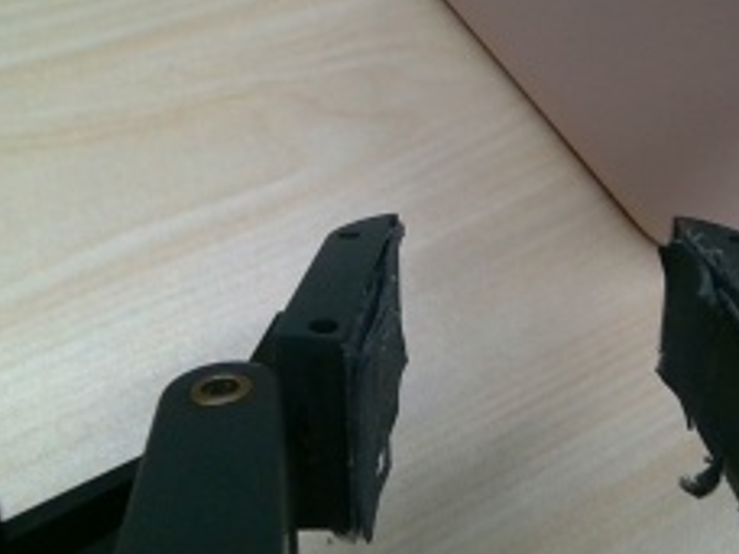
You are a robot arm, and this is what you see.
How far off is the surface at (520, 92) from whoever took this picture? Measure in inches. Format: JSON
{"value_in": 7.0}

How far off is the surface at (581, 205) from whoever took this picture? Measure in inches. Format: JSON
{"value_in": 6.3}

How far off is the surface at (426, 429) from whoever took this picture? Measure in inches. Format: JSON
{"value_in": 5.4}

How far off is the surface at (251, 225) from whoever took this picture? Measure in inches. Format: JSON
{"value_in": 6.4}

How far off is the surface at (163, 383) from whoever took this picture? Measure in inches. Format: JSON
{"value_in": 5.8}

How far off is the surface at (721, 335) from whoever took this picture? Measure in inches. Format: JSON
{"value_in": 3.1}

